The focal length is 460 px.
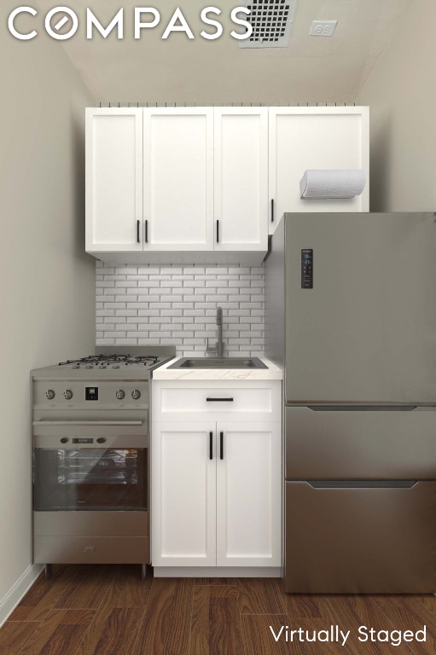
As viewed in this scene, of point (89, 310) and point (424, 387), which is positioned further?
point (89, 310)

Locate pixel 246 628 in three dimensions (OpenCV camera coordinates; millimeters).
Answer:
(113, 1212, 1842)

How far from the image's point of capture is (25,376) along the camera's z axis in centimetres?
214

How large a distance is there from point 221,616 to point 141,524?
21.1 inches

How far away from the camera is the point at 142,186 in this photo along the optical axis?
2678 millimetres

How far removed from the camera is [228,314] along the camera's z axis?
3.20m

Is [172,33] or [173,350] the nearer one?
[172,33]

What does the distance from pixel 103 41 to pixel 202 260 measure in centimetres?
138

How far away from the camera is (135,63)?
2781 mm

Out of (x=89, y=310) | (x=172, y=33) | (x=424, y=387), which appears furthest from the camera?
(x=89, y=310)

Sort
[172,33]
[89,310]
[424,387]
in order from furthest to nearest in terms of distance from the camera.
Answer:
[89,310], [172,33], [424,387]

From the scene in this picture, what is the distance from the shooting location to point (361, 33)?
257 centimetres

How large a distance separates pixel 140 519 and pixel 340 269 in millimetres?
1499

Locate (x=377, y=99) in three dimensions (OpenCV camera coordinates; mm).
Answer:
(996, -1425, 2854)

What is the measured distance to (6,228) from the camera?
197 centimetres

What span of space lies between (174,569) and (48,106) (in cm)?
246

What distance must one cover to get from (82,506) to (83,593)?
38cm

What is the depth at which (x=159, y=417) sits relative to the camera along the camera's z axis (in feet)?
7.25

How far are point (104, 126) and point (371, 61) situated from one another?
1.68 meters

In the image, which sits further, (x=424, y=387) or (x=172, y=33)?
(x=172, y=33)

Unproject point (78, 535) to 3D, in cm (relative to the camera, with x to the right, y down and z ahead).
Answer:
(-66, 99, 217)

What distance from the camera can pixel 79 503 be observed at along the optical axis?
2180mm

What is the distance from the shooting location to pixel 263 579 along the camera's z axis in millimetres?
2223
